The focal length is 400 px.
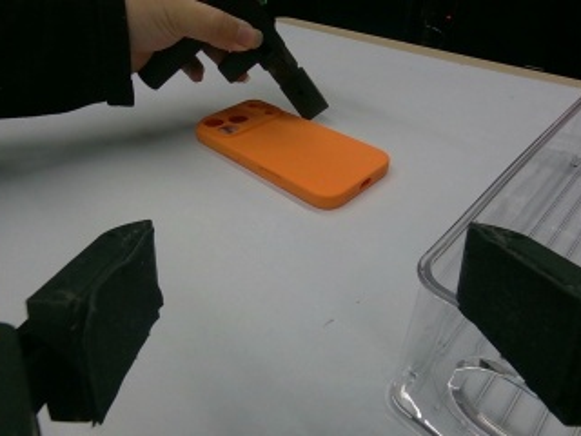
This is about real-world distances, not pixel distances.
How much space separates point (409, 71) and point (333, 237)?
29.4 centimetres

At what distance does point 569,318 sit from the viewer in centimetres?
6.6

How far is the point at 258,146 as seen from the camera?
0.295 m

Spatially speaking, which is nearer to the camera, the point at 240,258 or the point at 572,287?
the point at 572,287

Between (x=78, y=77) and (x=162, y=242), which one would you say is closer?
(x=162, y=242)

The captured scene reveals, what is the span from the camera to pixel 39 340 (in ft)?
0.194

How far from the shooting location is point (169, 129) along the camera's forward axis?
344 millimetres

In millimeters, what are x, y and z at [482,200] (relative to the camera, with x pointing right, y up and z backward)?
(65, 6, -138)

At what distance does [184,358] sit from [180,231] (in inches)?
3.45

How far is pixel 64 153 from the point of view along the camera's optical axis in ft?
1.031

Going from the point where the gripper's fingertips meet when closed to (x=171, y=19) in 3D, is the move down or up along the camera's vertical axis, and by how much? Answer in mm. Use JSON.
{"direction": "up", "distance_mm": 139}

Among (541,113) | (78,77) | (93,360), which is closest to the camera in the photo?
(93,360)

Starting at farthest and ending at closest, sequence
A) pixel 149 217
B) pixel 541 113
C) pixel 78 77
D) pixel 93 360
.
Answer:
pixel 541 113 > pixel 78 77 > pixel 149 217 > pixel 93 360

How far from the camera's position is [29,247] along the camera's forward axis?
227mm

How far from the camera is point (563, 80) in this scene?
18.17 inches

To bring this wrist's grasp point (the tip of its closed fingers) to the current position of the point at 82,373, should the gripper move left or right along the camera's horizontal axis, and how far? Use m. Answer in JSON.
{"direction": "left", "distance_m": 0.036}

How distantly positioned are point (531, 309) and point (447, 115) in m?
0.319

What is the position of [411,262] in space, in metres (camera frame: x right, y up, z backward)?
(0.065, -0.024, -0.217)

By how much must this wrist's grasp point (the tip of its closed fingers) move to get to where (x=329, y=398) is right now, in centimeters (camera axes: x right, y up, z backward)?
(1.2, -6.6, -4.6)

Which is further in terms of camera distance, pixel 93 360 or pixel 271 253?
pixel 271 253

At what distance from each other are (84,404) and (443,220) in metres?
0.223

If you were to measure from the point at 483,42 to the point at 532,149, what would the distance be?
1.961m

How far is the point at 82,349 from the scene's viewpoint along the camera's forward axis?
59 mm

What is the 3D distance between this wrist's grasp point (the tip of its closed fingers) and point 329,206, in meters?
0.140

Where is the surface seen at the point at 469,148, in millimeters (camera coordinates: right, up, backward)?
(139, 54, -312)

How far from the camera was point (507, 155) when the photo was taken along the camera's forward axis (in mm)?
303

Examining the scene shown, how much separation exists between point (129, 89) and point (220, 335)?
20.3 centimetres
